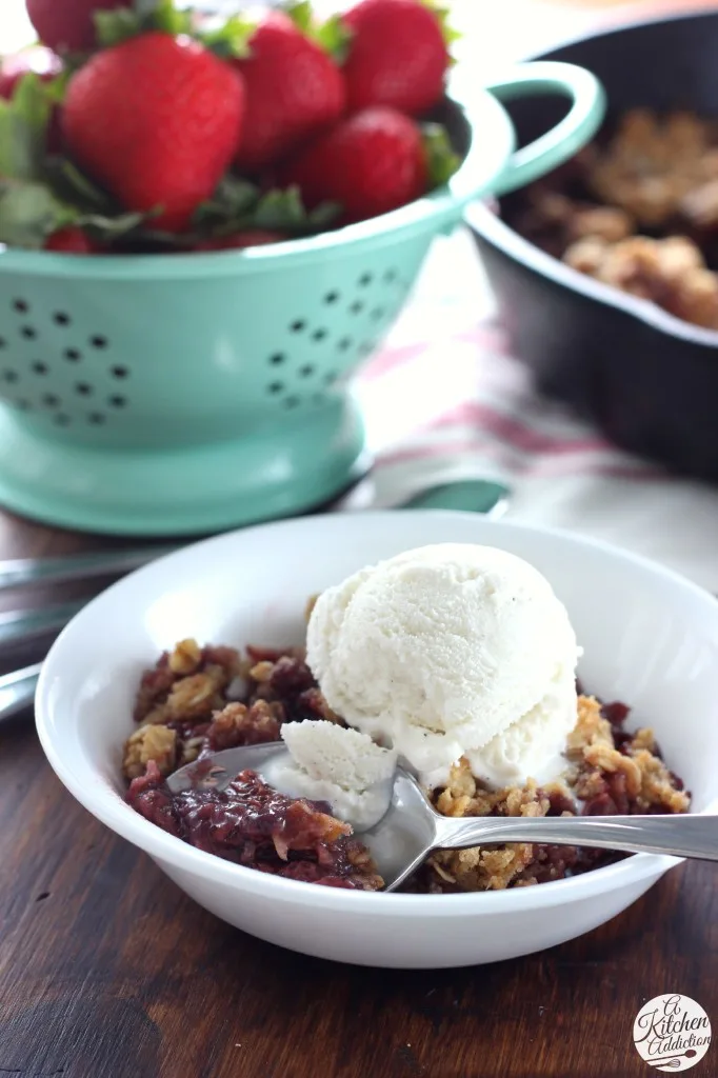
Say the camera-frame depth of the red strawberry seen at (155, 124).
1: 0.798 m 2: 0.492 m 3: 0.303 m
2
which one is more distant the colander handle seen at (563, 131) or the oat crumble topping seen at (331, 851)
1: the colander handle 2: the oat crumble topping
1
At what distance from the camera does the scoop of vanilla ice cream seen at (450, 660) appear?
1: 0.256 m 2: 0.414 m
2
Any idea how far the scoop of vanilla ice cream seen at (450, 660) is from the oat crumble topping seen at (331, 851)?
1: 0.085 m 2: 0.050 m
2
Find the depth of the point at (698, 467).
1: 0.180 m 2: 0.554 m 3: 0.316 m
2
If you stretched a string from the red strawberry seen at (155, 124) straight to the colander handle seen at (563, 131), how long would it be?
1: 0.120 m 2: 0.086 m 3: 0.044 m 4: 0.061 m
1
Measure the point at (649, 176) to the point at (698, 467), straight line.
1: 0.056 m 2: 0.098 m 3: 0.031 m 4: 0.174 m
4
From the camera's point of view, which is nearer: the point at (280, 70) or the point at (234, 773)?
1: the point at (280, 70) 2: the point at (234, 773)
2
